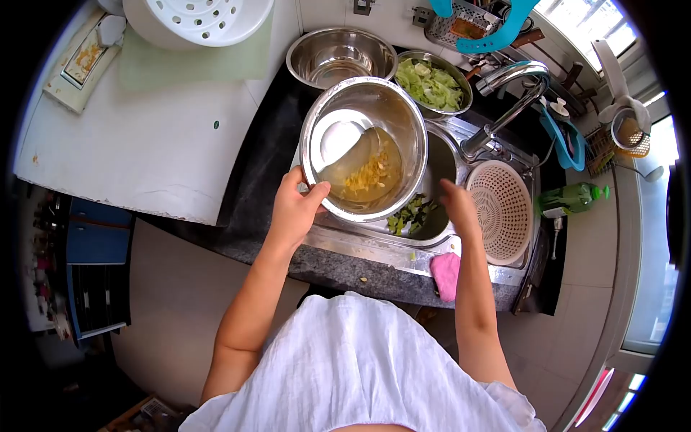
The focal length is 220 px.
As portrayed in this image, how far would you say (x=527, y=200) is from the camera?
0.54m

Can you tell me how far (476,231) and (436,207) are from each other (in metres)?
0.30

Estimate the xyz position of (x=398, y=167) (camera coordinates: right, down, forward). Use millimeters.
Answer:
(99, -96, 432)

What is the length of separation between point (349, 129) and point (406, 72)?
0.25 metres

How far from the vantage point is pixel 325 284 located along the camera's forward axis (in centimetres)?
47.8

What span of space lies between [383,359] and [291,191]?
250 millimetres

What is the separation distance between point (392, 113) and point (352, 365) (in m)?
0.40

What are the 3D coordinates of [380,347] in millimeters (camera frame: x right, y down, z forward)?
(43, 179, 259)

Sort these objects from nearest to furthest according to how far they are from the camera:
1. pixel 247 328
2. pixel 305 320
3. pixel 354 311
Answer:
1. pixel 247 328
2. pixel 305 320
3. pixel 354 311

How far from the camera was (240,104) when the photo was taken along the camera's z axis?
0.39 m

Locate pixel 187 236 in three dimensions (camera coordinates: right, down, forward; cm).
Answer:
(-43.4, 5.5, 47.6)

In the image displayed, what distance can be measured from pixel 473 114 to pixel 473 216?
409mm

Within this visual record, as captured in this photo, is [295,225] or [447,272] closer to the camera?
[295,225]

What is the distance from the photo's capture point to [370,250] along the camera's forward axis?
19.55 inches

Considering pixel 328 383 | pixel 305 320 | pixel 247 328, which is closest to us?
pixel 328 383

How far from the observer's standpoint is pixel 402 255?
1.615 feet

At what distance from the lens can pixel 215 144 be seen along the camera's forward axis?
13.89 inches

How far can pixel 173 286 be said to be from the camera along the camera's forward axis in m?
1.74

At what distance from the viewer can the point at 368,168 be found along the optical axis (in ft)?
1.44

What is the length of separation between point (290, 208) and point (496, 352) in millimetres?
368

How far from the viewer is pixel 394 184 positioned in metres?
0.43

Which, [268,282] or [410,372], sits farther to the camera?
[268,282]
